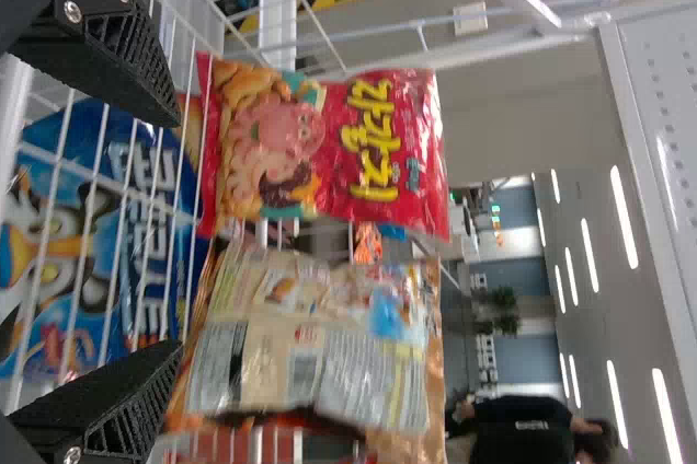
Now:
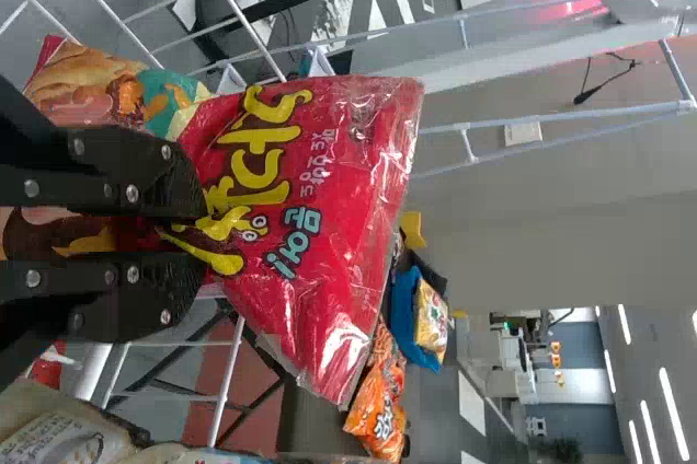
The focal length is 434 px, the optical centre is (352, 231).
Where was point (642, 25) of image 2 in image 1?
[554, 37]
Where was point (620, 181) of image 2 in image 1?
[553, 66]
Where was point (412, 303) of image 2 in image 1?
hidden
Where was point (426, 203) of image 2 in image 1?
hidden
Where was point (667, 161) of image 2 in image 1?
[592, 46]
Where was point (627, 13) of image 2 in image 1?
[547, 32]
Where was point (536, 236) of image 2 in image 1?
[482, 119]
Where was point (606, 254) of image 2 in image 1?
[540, 130]
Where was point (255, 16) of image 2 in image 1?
out of view
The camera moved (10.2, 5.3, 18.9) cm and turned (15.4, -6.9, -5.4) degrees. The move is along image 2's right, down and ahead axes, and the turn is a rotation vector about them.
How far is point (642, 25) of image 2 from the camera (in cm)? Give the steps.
Same point in image 1: (554, 37)
Lens distortion: small
Corrected for the turn = (554, 37) rotated by (-15.4, 6.9, 5.4) degrees = (616, 178)
Shift in y = 178 - 25 = 153 px
Pixels from centre = 178 - 231 = -53 px
Depth = (focal length * move down - pixels from centre * move ahead) / shift = (434 * 5.3 - (-53) * 18.9) / 153 = (2300.2 - (-1001.7)) / 153 = 3301.9 / 153 = 21.6 cm
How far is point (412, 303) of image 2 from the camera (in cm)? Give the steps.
Same point in image 1: hidden, so can't triangulate
Estimated depth: about 121.5 cm
